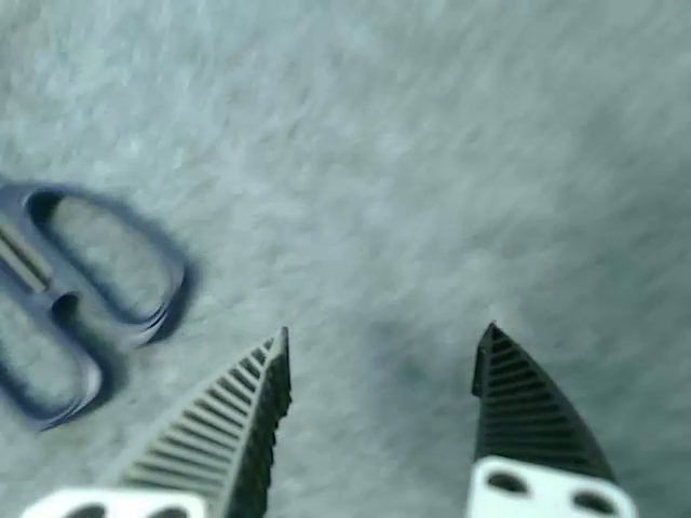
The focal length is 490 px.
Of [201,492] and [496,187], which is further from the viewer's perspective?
[496,187]

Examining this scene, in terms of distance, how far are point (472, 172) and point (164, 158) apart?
0.100 meters

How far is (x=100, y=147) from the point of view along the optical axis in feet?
0.564

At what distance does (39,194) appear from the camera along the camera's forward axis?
0.169 meters

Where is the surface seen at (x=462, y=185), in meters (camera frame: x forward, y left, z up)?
(0.150, -0.039, 0.021)

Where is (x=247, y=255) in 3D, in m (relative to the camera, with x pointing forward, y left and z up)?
(0.159, 0.029, 0.000)

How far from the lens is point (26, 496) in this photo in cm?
17.2

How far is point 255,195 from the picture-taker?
0.157 meters

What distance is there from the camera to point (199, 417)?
3.62 inches

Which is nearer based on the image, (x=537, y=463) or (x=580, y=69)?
(x=537, y=463)

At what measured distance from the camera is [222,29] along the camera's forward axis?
0.162 metres

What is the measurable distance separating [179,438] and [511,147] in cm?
12.0

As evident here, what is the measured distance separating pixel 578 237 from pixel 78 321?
165 millimetres

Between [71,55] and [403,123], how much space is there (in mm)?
123

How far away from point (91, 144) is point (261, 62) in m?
0.068

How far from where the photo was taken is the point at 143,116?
169 mm

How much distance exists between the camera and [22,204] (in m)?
0.168

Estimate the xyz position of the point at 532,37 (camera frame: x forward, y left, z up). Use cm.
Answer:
(14.8, -5.9, 6.5)

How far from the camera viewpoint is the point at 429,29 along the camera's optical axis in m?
0.149

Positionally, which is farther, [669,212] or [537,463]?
[669,212]

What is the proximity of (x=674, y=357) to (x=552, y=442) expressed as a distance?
0.310 feet
